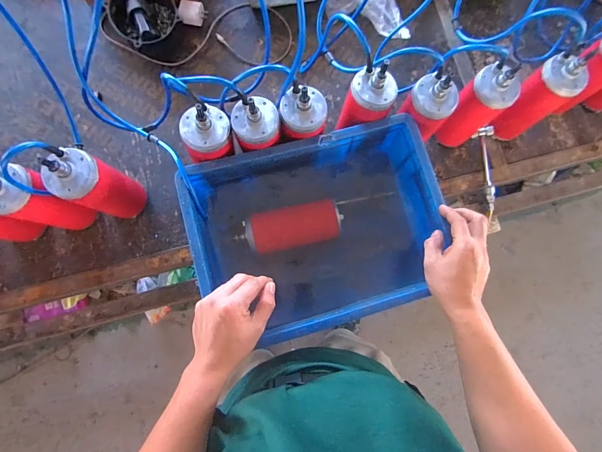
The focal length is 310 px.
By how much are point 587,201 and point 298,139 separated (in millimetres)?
1547

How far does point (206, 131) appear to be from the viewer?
18.79 inches

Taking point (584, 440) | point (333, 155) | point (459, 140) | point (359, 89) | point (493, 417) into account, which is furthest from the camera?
point (584, 440)

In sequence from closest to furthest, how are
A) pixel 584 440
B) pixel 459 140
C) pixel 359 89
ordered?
pixel 359 89
pixel 459 140
pixel 584 440

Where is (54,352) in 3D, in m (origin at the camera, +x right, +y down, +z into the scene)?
(-0.992, 0.511, 1.299)

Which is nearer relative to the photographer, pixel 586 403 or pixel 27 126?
pixel 27 126

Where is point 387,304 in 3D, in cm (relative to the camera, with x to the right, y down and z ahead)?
(13.3, 12.0, 47.0)

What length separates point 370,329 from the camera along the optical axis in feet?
4.282

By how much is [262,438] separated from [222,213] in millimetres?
339

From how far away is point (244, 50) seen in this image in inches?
26.99

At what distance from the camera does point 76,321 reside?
0.593 m

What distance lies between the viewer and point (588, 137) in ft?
2.158

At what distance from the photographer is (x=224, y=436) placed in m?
0.375

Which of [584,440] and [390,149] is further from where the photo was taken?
[584,440]

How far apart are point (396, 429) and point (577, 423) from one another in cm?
153.7

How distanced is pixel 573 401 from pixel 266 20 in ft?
5.756

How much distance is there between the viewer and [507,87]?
493 mm

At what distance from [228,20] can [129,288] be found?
1.061m

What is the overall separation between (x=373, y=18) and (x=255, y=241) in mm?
541

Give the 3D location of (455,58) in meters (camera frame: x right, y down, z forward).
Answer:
(0.345, -0.371, 0.686)

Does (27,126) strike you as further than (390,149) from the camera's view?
Yes

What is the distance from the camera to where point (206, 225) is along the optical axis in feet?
1.721

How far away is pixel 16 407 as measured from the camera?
49.15 inches
